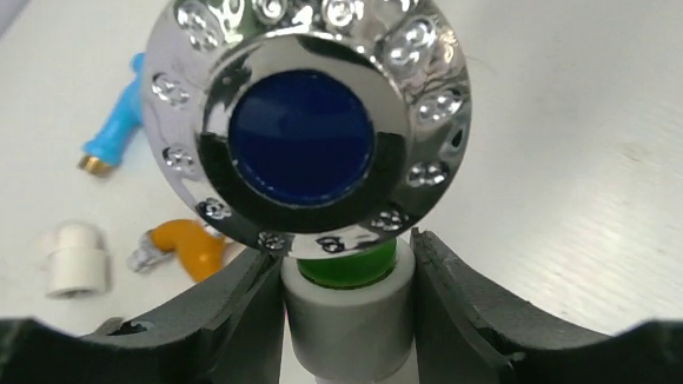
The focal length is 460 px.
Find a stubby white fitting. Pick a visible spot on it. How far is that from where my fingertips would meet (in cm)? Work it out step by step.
Where the fingertips would meet: at (351, 241), depth ≈ 14.9 cm
Stubby white fitting: at (350, 333), depth ≈ 11.2 cm
Forward = object depth − fingertip depth = 11.2 − 14.9 = -3.7 cm
Right of the fingertips ≈ 0.0 cm
Down from the fingertips ≈ 1.8 cm
Distance = √(forward² + right² + down²) = √((-3.7)² + 0.0² + 1.8²) = 4.1 cm
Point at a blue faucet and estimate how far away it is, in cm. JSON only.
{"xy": [104, 150], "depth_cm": 35.6}
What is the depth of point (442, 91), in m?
0.07
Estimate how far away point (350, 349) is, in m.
0.11
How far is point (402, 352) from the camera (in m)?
0.12
